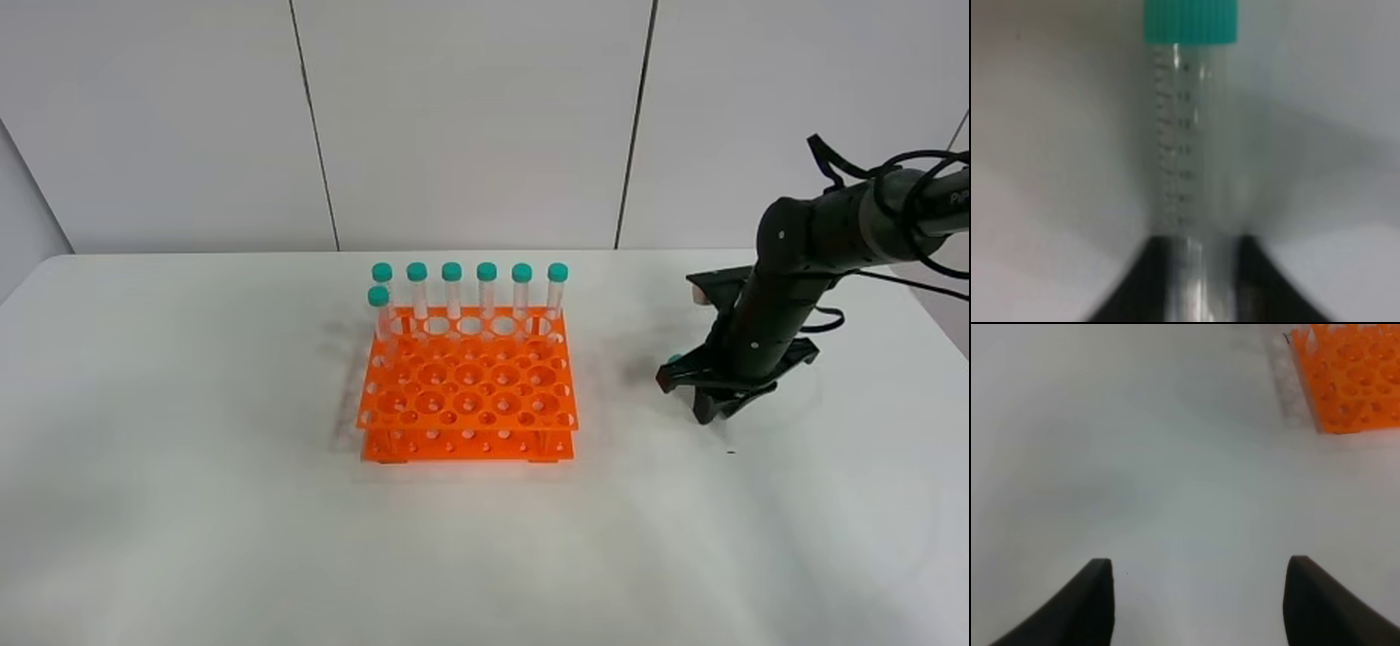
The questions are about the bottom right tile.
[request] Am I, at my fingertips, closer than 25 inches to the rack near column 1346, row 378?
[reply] yep
